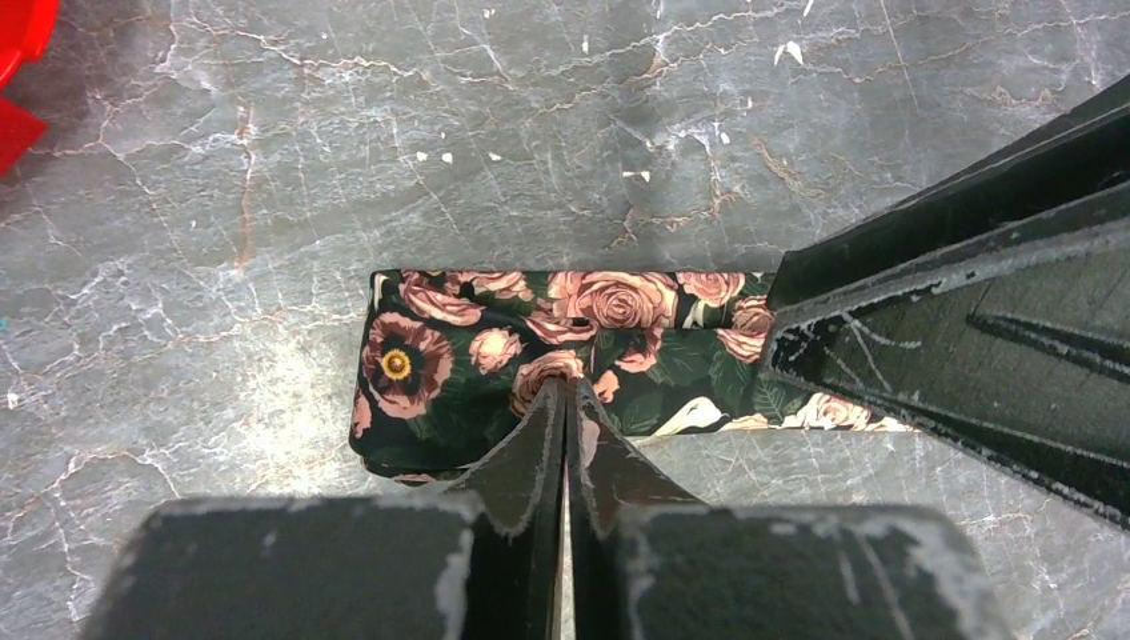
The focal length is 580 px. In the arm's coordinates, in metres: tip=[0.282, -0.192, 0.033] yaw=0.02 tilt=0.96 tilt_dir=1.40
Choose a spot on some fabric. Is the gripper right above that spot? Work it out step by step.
Fabric: pixel (472, 332)
Spot straight below the gripper: (546, 388)
Offset right in the image ≈ -0.024 m
Offset up in the image ≈ 0.015 m
Image right, in the arm's axes = (cos(yaw), sin(yaw)) = (cos(0.02), sin(0.02)) = (1.000, 0.020)
Image up, in the arm's axes = (-sin(yaw), cos(yaw)) = (-0.020, 1.000)
Move = offset right × image right + offset up × image up = -0.024 × (1.000, 0.020) + 0.015 × (-0.020, 1.000) = (-0.024, 0.015) m
Goal = tip + move = (0.282, -0.192) + (-0.024, 0.015) = (0.258, -0.177) m
Distance to move = √((-0.024)² + 0.015²) = 0.028 m
Lined up (within 0.02 m)? 0.028 ≥ 0.02, so no
